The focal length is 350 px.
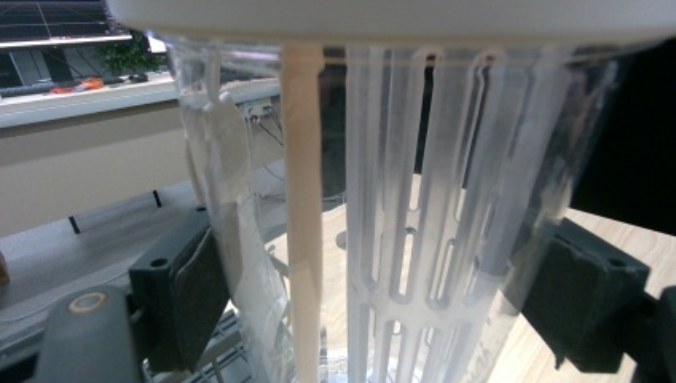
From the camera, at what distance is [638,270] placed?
0.206 feet

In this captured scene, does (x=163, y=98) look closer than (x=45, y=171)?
No

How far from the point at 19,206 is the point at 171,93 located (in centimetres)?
65.6

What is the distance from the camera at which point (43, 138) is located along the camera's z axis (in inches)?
46.85

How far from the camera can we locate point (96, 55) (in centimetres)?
188.6

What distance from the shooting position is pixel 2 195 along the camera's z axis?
1.157 m

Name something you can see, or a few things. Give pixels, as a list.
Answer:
- pale stick [303,222]

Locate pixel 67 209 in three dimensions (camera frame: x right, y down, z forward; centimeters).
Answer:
(-102.2, 6.8, 129.7)

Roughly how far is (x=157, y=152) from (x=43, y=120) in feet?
1.242

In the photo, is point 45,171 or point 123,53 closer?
point 45,171

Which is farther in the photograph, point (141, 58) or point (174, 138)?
point (141, 58)

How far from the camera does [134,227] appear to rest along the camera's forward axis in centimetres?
189.4

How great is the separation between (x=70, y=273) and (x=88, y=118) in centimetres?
75.7

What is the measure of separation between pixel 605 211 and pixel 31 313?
6.053 ft

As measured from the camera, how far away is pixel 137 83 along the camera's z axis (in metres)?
1.477

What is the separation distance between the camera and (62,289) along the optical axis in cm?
145.5

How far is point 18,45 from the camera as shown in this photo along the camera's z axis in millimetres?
1679

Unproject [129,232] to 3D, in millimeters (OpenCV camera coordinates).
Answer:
(-1121, 217, 1852)
